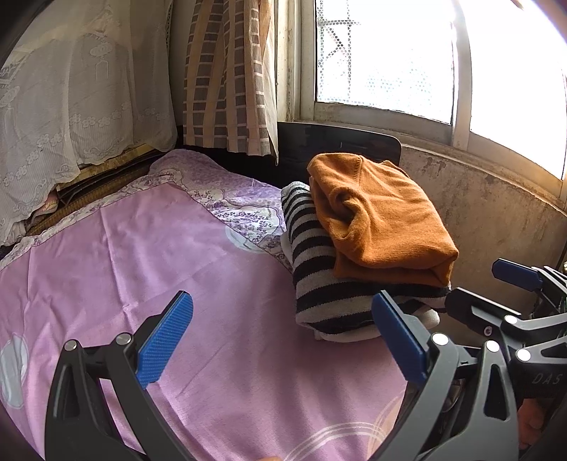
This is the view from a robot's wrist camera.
(1) Of point (153, 207) and point (342, 266), which one is farther from the camera?
Solution: point (153, 207)
(2) what depth is point (400, 268) at
A rough figure will do.
Solution: ~184 millimetres
(3) Assess if point (314, 259) is at a larger distance from the camera than point (297, 94). Reply YES or NO.
Solution: NO
(4) does point (317, 273) sit further than 280 millimetres away from the lens
Reply YES or NO.
Solution: NO
(5) Point (430, 225) — depth? A rough figure will do.
Solution: ~188 millimetres
(6) I'd like to know the distance between point (153, 207) and point (430, 225). A rough figure will do.
Solution: ~549 millimetres
(7) Can you measure point (317, 273) to point (297, 94)? A rough figure will do.
Solution: ~713 millimetres
